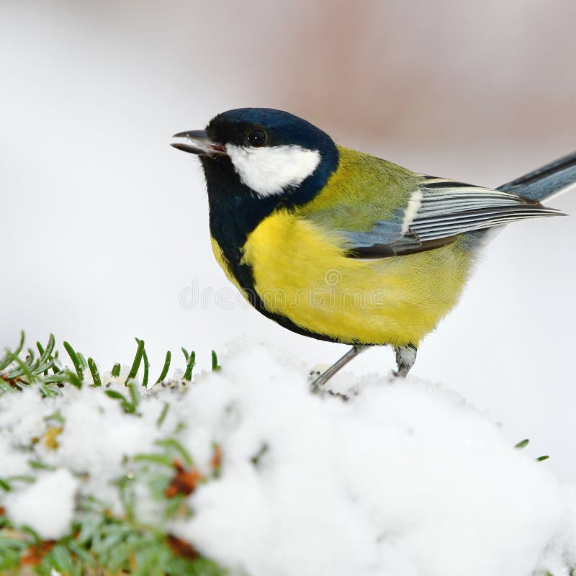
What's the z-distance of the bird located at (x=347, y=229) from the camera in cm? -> about 30.2 centimetres
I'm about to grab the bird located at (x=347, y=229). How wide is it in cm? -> about 6.5 centimetres
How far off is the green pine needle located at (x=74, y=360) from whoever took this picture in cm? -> about 23.9 centimetres
